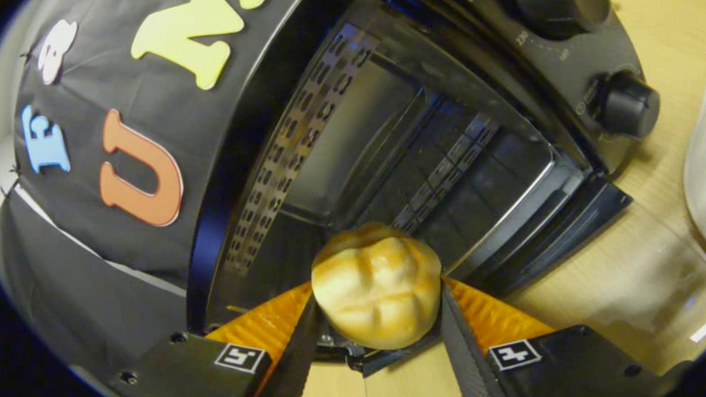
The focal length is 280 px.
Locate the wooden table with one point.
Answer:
(643, 262)

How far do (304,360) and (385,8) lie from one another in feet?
0.487

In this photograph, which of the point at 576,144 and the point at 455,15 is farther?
the point at 576,144

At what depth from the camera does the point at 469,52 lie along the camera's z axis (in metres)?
0.071

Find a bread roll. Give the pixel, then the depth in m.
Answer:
(377,284), 0.115 m

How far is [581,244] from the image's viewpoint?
124 mm

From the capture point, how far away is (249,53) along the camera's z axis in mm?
435

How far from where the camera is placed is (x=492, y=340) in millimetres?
73

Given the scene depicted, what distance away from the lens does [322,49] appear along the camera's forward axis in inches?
2.60

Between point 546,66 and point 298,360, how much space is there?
0.155m

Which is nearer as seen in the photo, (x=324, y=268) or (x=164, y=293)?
(x=324, y=268)

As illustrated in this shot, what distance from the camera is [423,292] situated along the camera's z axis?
0.112 m

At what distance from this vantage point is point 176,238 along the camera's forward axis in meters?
0.655

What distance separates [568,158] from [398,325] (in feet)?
0.436

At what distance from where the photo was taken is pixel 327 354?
205 mm

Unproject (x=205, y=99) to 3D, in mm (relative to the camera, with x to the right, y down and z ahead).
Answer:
(-321, -228, 480)

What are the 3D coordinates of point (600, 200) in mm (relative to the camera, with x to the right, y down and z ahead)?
(146, 6, 111)

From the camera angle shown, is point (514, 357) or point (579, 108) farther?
point (579, 108)

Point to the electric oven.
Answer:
[422,117]

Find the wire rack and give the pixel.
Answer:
(439, 177)

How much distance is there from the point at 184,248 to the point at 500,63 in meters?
0.848
